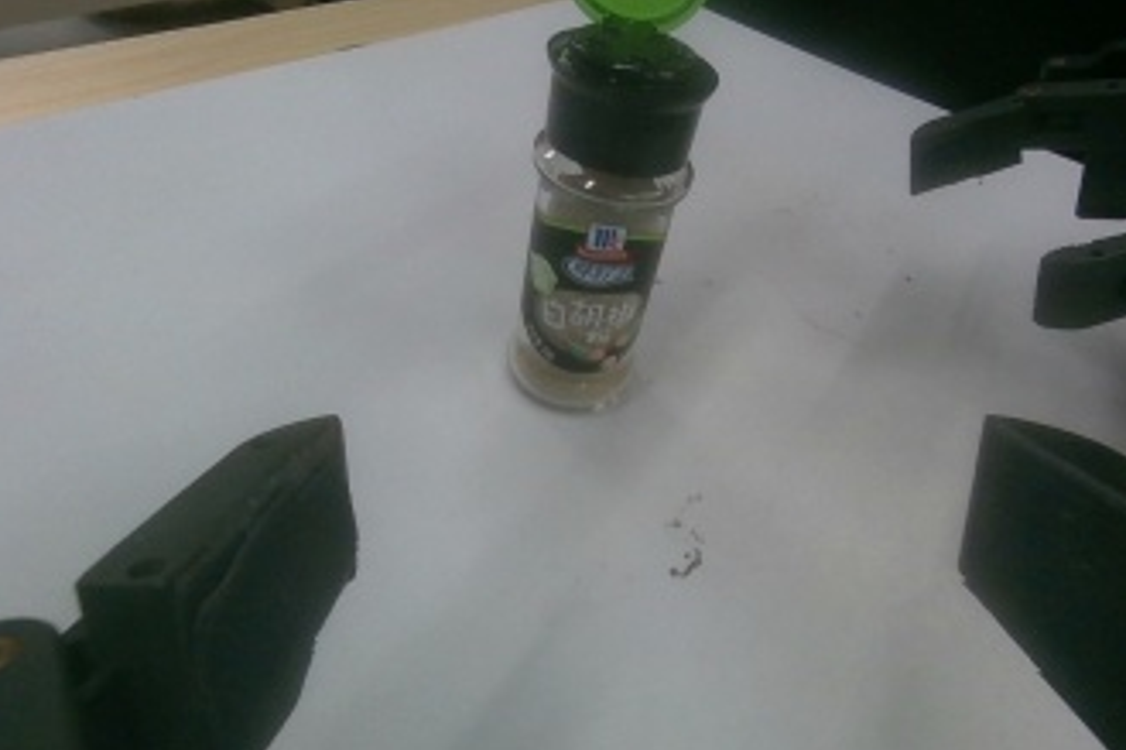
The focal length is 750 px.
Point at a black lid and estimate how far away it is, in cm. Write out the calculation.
Location: (631, 83)
Opposite edges: (554, 94), (704, 100)
Size in pixels = √((704 - 554)² + (100 - 94)²) = 150 px
Real size ≈ 3.5 cm
Distance from the camera = focal length · real size / size in pixels = 750 · 3.5 / 150 = 17.5 cm
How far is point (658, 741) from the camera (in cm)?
16.9
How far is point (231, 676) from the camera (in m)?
0.065
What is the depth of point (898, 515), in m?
0.231
